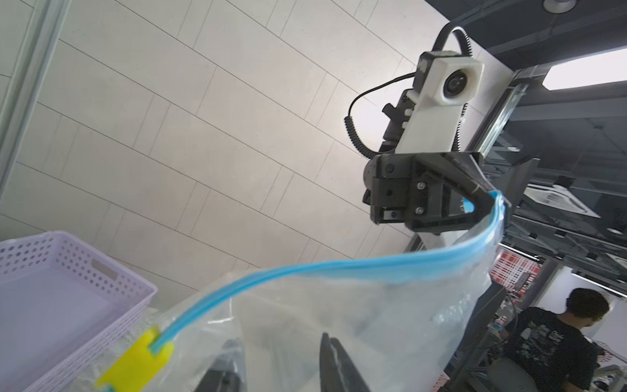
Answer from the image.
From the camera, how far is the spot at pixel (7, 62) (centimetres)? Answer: around 41.8 centimetres
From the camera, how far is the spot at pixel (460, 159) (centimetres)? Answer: around 24.2 centimetres
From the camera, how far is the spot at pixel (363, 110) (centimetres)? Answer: around 66.8 centimetres
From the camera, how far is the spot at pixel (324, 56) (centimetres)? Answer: around 61.6 centimetres
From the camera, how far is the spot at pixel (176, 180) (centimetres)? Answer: around 58.6 centimetres
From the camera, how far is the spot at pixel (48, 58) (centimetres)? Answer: around 46.8 centimetres
